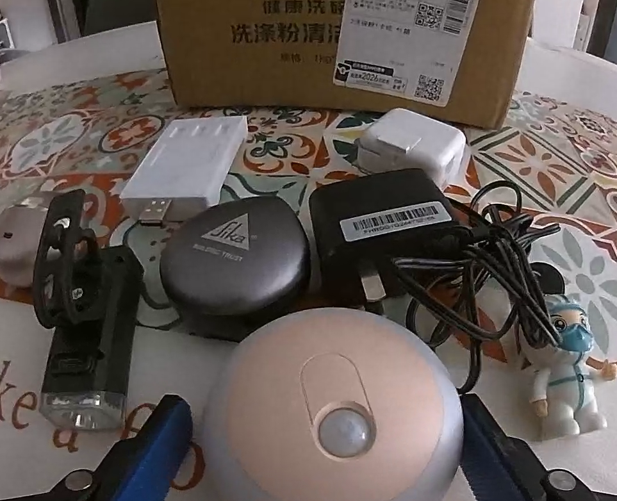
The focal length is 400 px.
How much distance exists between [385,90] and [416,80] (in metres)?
0.02

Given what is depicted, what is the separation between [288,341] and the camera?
98 mm

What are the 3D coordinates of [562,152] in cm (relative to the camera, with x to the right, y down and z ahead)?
(17.9, -7.5, 23.4)

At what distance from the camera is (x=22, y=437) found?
0.11 metres

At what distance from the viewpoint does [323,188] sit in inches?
6.13

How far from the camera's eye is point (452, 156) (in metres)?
0.17

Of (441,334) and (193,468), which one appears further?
(441,334)

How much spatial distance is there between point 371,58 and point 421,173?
104 mm

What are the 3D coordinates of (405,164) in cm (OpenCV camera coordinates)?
(4.4, -4.0, 17.5)

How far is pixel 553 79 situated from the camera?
1.167 ft

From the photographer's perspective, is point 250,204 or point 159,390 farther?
point 250,204

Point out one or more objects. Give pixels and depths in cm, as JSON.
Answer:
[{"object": "black bike light", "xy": [87, 321], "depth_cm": 11.4}]

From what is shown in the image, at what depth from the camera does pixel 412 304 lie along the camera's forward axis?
0.14m

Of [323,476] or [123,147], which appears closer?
[323,476]

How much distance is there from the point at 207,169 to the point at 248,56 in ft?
0.30

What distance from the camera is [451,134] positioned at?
183 mm

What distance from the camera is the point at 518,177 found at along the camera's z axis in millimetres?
208

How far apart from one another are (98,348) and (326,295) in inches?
3.20
